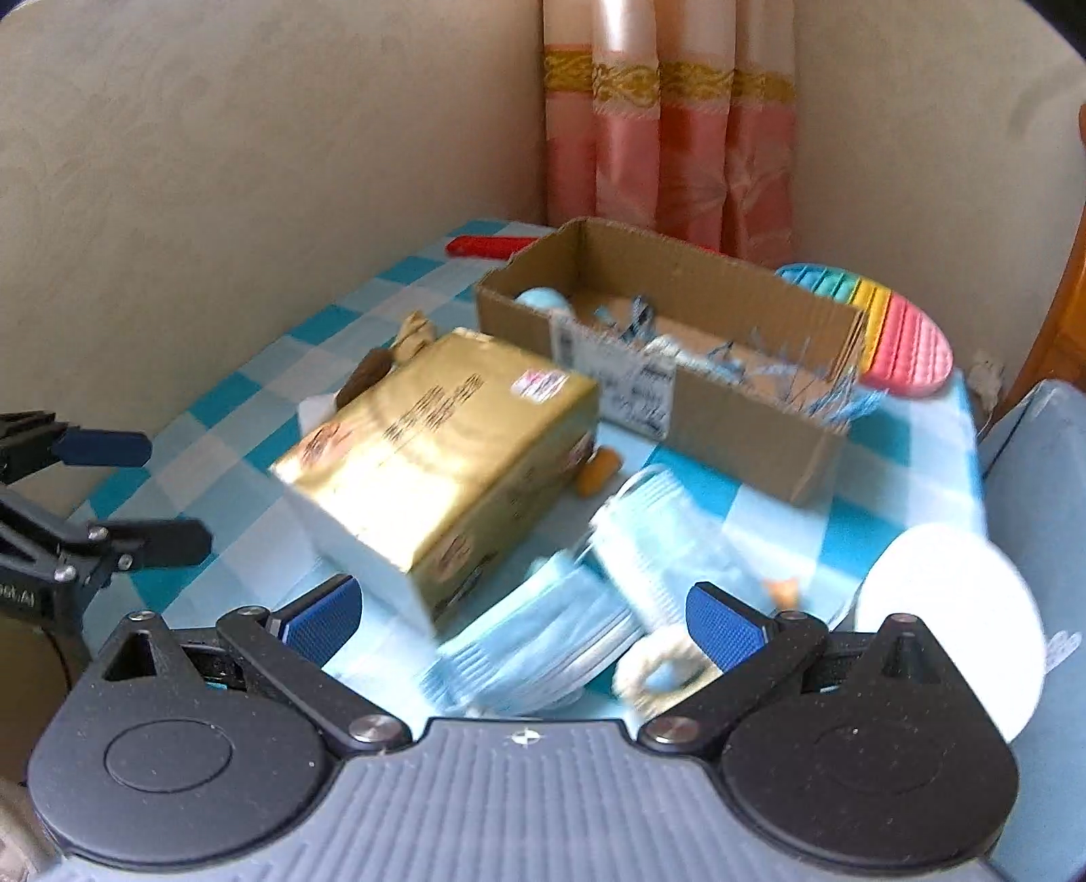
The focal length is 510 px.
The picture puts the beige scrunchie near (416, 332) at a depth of 35 cm.
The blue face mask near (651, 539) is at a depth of 21 cm.
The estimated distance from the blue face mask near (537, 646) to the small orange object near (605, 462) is 12 cm.
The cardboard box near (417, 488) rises 6 cm from the table.
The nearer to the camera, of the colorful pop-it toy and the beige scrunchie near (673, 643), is the beige scrunchie.
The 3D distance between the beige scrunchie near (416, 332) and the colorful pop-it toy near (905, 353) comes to 41 cm.
